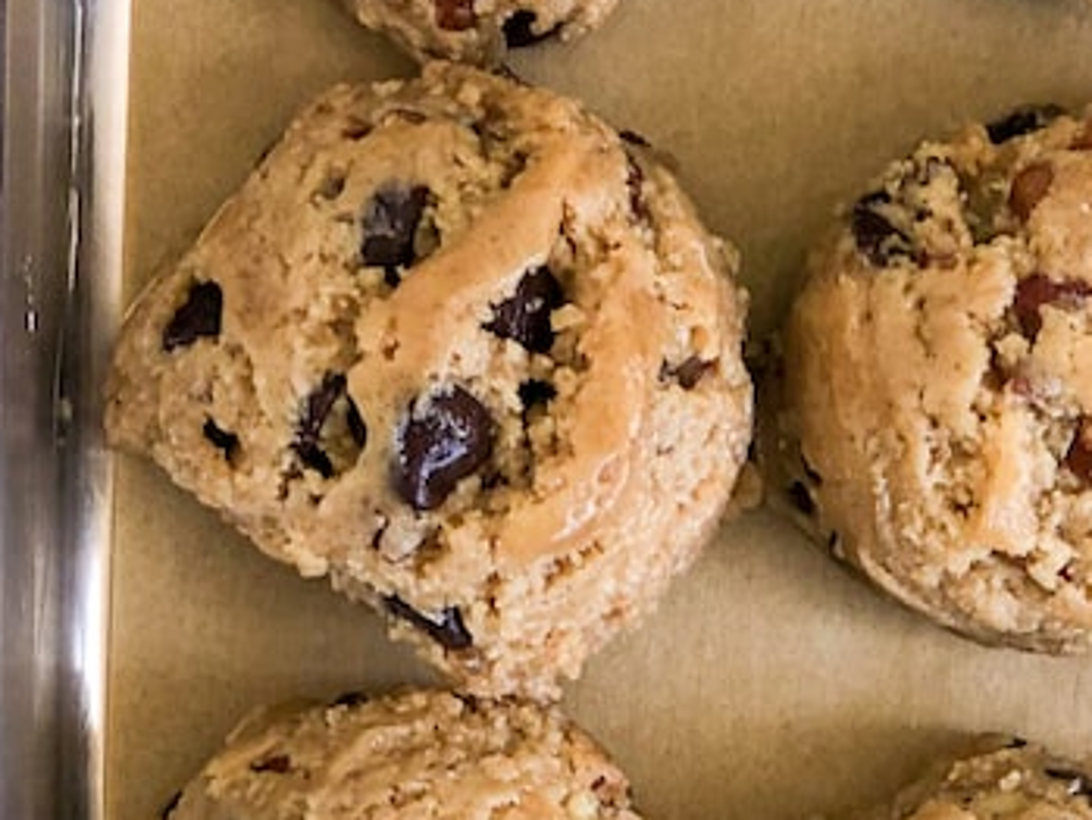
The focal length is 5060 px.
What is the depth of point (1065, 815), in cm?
40.5
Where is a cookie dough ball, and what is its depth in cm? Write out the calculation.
Pixel: (455, 370)
Opposite edges: (204, 233), (718, 517)
Apparent size = √((718 − 204)² + (517 − 233)²) = 587 px
Physical size ≈ 4.6 cm
Depth = focal length × physical size ÷ apparent size = 5060 × 4.6 ÷ 587 = 39.7 cm
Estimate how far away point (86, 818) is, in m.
0.426
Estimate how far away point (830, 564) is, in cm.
42.2
